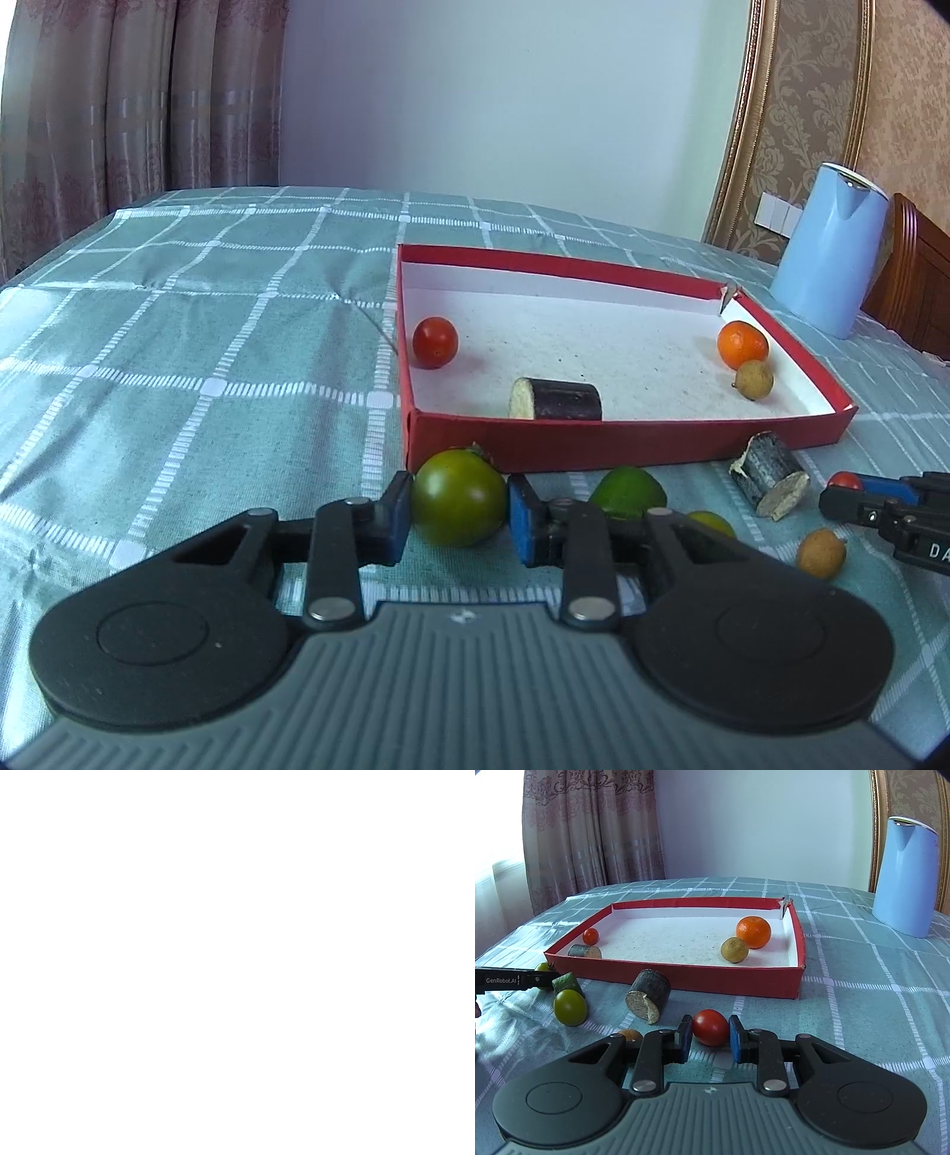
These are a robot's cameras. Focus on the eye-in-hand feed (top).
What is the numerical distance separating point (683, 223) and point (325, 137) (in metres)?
1.019

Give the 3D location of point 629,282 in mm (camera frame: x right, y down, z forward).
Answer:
(139, -78, 350)

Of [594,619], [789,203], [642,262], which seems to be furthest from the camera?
[789,203]

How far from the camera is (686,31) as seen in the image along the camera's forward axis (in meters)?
0.757

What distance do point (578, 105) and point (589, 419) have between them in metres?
1.063

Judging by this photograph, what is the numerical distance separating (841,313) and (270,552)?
2.230 feet

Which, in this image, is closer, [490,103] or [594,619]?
[594,619]

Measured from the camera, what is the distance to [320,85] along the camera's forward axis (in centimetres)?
99.3

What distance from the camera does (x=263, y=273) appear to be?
1.027ft

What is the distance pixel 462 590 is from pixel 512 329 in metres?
0.186

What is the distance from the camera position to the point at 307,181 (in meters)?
1.156

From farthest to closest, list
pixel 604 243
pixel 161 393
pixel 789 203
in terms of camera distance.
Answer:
pixel 789 203 > pixel 604 243 > pixel 161 393

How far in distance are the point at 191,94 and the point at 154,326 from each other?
81.0 centimetres

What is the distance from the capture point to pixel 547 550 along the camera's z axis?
98 millimetres

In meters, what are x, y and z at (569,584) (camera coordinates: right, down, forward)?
(0.018, 0.035, 0.067)

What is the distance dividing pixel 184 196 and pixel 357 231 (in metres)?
0.343

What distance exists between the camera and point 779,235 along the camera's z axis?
901mm

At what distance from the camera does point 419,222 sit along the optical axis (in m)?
0.470

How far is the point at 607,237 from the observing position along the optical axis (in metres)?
0.569

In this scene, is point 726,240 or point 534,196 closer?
point 726,240

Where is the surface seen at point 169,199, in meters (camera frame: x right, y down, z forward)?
(-0.420, -0.252, 0.494)

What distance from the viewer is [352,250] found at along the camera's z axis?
37.3cm

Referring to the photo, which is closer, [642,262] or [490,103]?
[642,262]
